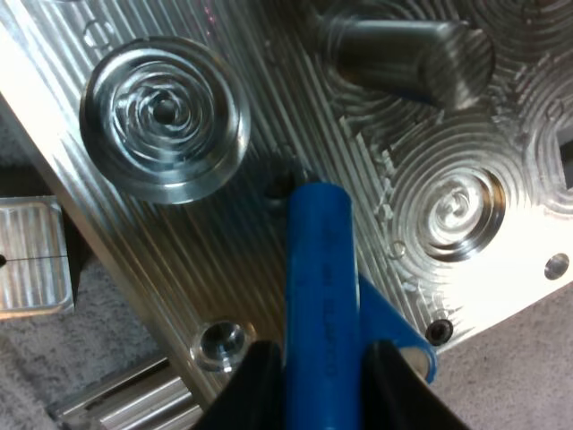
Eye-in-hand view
Please determine whether the spot at [226, 299] is closer to the camera than the spot at [123, 53].
Nope
What's the difference between how far the spot at [490, 387] is and how far the spot at [115, 412] is from the camera? Answer in a sentence.
Depth-wise, the spot at [490, 387] exceeds the spot at [115, 412] by 3.3 inches.
distance camera the spot at [189, 229]
Answer in a sentence.
Looking through the camera, the spot at [189, 229] is about 5.8 inches away.
i need the depth for the spot at [32, 252]
Answer in a sentence.
The range from the camera to the spot at [32, 252] is 6.5 inches.
Estimate the camera's range to the spot at [426, 235]. Answer in a sentence.
By my estimate, the spot at [426, 235] is 6.7 inches from the camera.
Work out how far the spot at [226, 299] is from the spot at [32, 252]. Answer in a sentence.
The real-world distance between the spot at [226, 299] and the spot at [32, 252] is approximately 2.4 inches.
Can you measure the spot at [426, 235] to the spot at [123, 53]? Answer in a sentence.
The straight-line distance between the spot at [426, 235] and the spot at [123, 53] is 4.0 inches.
I'd like to know the distance between the spot at [115, 412] and the spot at [189, 229]. Answer in a sentence.
The spot at [115, 412] and the spot at [189, 229] sit about 3.7 inches from each other.
